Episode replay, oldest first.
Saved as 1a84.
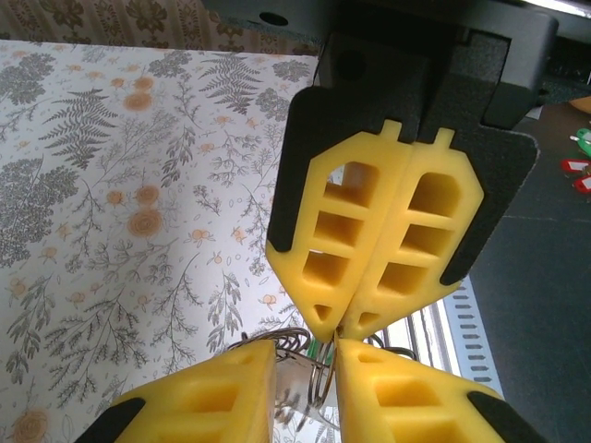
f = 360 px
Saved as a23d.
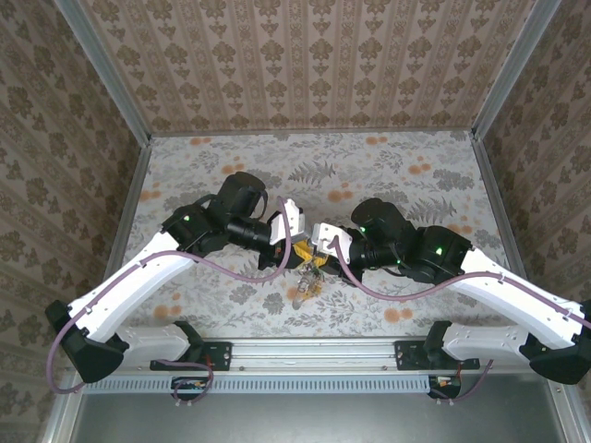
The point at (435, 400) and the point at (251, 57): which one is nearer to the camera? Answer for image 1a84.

The point at (435, 400) is closest.

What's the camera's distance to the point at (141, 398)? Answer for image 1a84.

Roughly 6.4 cm from the viewpoint.

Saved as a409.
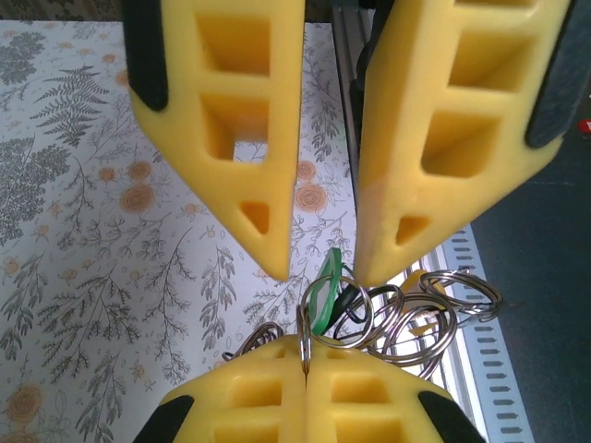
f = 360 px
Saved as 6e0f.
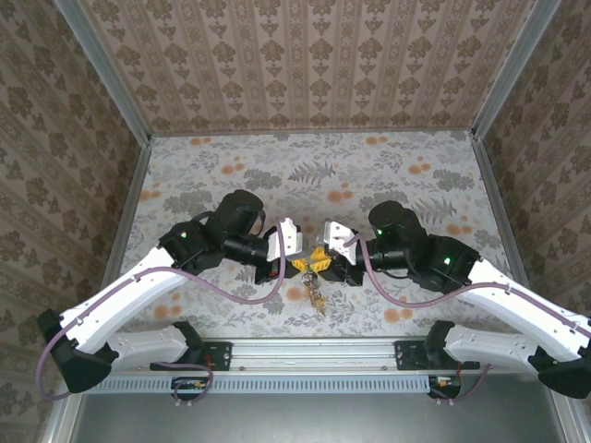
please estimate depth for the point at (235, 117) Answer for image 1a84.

It's about 53.5 cm away.

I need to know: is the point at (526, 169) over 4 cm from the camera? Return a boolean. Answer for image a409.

True

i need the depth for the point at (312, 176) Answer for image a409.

44.2 cm or so.

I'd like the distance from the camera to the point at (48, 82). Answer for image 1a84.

54.3 cm.

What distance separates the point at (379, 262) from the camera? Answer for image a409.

6.4 cm or so.

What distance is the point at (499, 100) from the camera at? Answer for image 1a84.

Approximately 7.0 cm.

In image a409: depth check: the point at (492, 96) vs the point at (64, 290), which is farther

The more distant is the point at (64, 290).

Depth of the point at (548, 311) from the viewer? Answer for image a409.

Looks like 36.8 cm.

